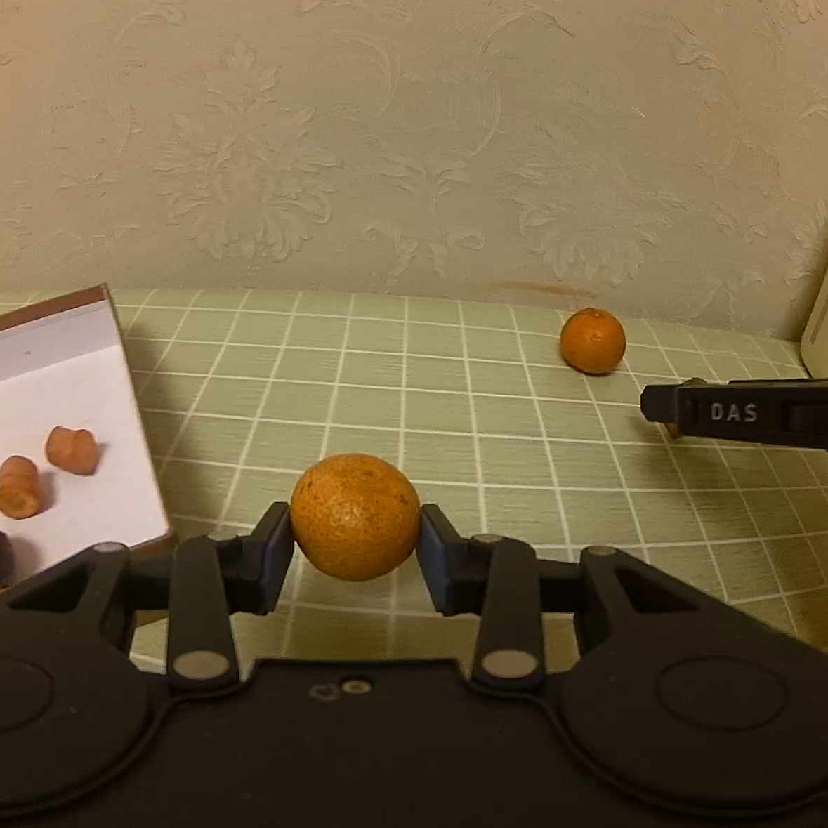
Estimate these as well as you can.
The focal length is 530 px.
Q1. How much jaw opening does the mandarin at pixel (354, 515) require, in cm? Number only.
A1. 3.6

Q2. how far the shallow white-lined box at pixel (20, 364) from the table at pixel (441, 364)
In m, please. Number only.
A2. 0.270

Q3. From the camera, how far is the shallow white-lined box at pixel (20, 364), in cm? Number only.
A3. 28.9

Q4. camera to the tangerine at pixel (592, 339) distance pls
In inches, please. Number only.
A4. 11.5

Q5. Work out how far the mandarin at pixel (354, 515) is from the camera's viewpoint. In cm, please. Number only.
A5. 13.3

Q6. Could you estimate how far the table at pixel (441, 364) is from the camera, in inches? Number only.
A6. 12.3

